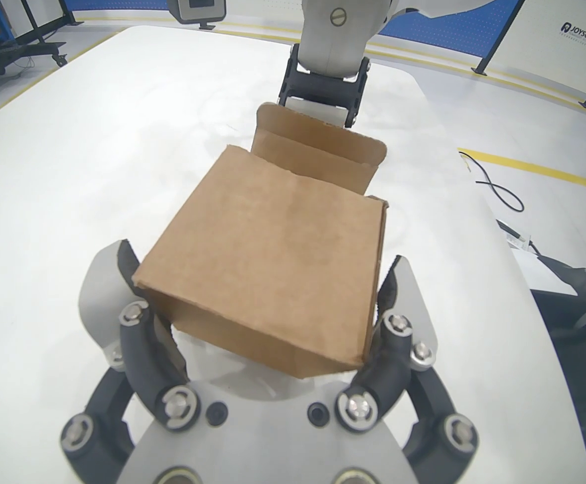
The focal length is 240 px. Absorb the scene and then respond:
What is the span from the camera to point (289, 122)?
12.9 centimetres

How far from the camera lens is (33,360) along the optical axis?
111 millimetres

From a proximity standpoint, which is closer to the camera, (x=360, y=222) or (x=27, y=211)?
(x=360, y=222)

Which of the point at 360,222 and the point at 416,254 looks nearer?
the point at 360,222

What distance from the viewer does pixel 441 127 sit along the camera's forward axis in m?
0.368

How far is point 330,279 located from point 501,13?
359.0 centimetres

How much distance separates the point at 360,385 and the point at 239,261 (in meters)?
0.054

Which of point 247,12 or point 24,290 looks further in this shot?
point 247,12

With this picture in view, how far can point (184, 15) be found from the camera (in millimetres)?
135

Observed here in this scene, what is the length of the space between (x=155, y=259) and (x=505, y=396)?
0.223 meters

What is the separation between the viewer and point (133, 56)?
35.3 cm

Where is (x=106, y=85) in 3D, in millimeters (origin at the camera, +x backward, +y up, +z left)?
(-292, 215, 254)

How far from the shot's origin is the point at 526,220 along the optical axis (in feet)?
4.057

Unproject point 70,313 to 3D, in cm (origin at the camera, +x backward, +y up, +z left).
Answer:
(-13.0, -4.5, 13.9)

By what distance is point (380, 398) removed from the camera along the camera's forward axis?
2.55 inches

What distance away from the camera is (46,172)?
0.190 m

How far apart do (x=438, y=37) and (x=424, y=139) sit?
315.5cm

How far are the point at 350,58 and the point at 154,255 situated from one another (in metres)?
0.146

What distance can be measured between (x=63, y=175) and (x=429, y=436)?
0.303 m

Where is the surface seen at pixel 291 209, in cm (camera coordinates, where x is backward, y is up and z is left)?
(-10.9, 1.5, 0.1)

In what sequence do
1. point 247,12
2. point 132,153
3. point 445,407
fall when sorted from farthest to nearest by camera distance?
point 247,12 → point 132,153 → point 445,407

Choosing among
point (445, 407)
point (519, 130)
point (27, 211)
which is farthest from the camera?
point (519, 130)

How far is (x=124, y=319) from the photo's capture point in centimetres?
6.9
